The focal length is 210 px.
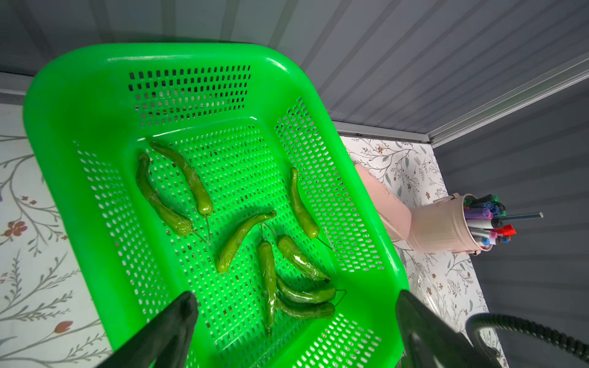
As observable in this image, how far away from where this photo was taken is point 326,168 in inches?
11.28

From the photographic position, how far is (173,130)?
0.264 m

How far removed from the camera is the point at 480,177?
56.4 cm

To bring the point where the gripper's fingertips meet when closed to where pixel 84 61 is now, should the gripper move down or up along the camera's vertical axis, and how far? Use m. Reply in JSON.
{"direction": "up", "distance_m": 0.139}

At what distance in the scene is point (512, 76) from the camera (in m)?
0.425

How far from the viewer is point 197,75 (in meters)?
0.225

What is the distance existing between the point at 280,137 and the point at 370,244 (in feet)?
0.645

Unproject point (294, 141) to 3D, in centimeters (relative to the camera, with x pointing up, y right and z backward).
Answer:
(5.9, 0.2, -31.0)

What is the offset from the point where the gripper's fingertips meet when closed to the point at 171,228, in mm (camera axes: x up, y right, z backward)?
(5, -132, -127)

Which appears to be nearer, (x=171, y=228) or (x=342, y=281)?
(x=171, y=228)

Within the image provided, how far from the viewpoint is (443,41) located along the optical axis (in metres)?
0.305

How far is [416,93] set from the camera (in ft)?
1.390

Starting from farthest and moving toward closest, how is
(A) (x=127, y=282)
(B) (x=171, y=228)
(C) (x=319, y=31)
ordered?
(C) (x=319, y=31)
(B) (x=171, y=228)
(A) (x=127, y=282)

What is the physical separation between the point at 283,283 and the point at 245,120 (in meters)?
0.228

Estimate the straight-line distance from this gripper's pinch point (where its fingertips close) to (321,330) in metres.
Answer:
0.230

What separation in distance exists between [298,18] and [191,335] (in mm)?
282

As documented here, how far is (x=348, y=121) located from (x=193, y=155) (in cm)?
34.8

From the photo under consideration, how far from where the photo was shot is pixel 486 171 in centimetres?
55.1

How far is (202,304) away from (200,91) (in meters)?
0.231

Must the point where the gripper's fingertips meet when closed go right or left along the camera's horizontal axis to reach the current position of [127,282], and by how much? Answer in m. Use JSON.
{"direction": "left", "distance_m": 0.116}

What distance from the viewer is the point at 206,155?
279 millimetres

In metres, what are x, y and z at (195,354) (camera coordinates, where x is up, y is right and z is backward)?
(-0.162, -0.099, -0.207)

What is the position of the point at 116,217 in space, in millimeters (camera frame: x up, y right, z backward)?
(-27, -147, -170)

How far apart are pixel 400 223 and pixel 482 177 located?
364mm

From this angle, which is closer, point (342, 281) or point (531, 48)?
point (342, 281)

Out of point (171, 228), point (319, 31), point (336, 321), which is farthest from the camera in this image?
point (336, 321)

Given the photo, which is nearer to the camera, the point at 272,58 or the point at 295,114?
the point at 272,58
